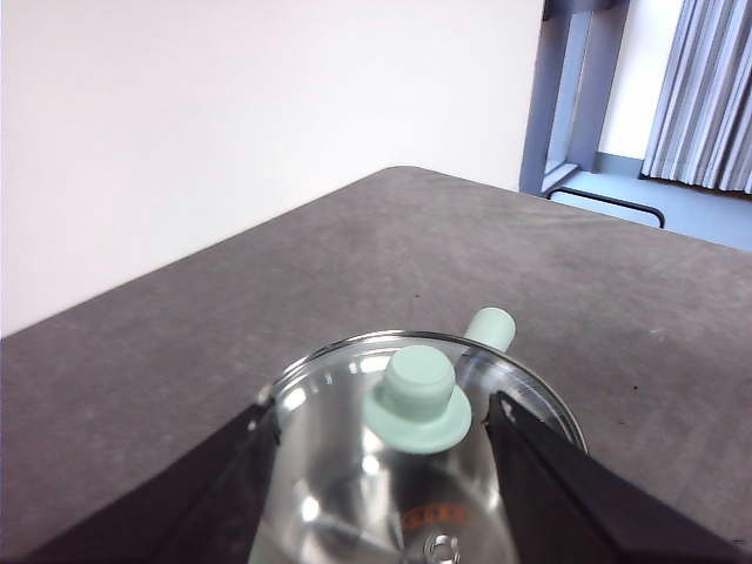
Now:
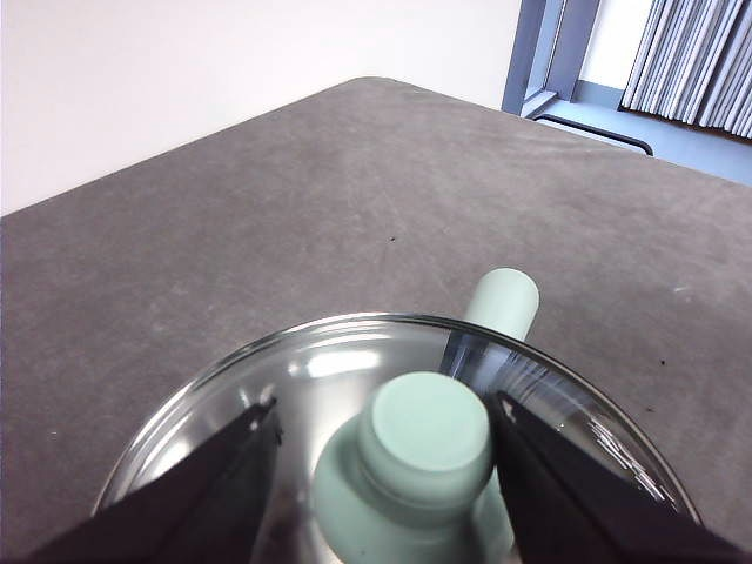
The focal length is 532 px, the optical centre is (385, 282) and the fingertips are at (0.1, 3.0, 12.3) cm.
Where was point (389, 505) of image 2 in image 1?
[401, 410]
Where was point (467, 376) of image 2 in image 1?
[456, 369]
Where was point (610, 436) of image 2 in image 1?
[537, 397]
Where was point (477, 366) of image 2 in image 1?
[465, 364]
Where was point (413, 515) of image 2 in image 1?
[414, 414]
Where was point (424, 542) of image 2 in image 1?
[422, 428]
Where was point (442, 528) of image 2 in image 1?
[431, 421]
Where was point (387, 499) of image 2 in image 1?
[403, 406]
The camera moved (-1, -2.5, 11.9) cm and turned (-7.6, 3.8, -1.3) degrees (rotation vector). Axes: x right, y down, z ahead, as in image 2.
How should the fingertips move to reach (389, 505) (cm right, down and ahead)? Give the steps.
Same point in image 1: (401, 410)
Lens distortion: small
With the camera's turn undone = (401, 410) rotated by (7.6, -3.8, 1.3) degrees = (364, 337)
Shift in y = 337 - 505 = -168 px
Pixels from centre = 337 - 282 = 55 px
Depth = (focal length · move down - pixels from centre · move ahead) / shift = (532 · (-2.5) - 55 · 11.9) / (-168) = (-1330 - 654.5) / (-168) = -1984.5 / (-168) = 11.8 cm
Right of the camera = (x - centre x) · depth / focal length = (389 - 385) · 11.8 / 532 = 0.1 cm
Down from the camera = (y - centre y) · depth / focal length = (505 - 282) · 11.8 / 532 = 4.9 cm
Offset = (right, down, depth) - fingertips = (0.1, 4.9, 11.8) - (0.1, 3.0, 12.3) = (0.0, 1.9, -0.5) cm
Is that point where the fingertips would close? maybe
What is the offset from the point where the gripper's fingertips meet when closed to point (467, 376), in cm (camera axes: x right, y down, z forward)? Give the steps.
Same point in image 1: (456, 369)
Lens distortion: small
With the camera's turn undone = (456, 369) rotated by (7.6, -3.8, 1.3) degrees = (418, 298)
Shift in y = 298 - 376 = -78 px
Pixels from centre = 298 - 282 = 16 px
Depth = (focal length · move down - pixels from centre · move ahead) / shift = (532 · (-2.5) - 16 · 11.9) / (-78) = (-1330 - 190.4) / (-78) = -1520.4 / (-78) = 19.5 cm
Right of the camera = (x - centre x) · depth / focal length = (467 - 385) · 19.5 / 532 = 3.0 cm
Down from the camera = (y - centre y) · depth / focal length = (376 - 282) · 19.5 / 532 = 3.4 cm
Offset = (right, down, depth) - fingertips = (3.0, 3.4, 19.5) - (0.1, 3.0, 12.3) = (2.9, 0.4, 7.2) cm
Is that point where the fingertips would close? no
